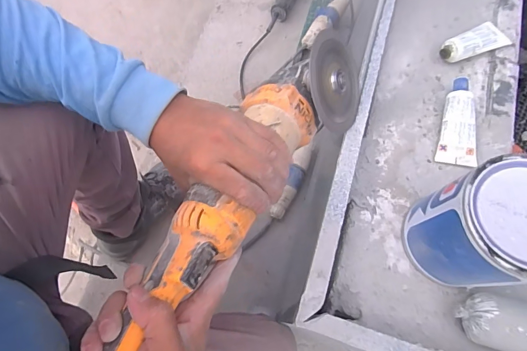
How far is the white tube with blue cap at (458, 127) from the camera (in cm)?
43.8
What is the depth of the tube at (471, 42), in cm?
48.4
